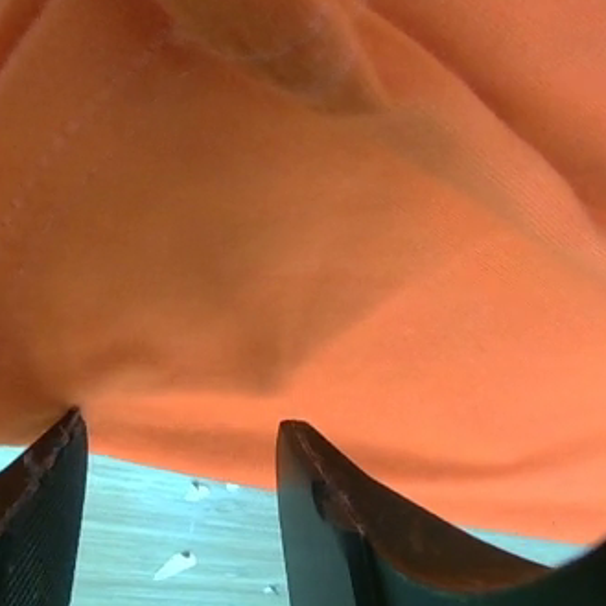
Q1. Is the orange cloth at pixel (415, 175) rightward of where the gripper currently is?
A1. yes

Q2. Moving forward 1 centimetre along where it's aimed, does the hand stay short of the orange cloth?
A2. yes

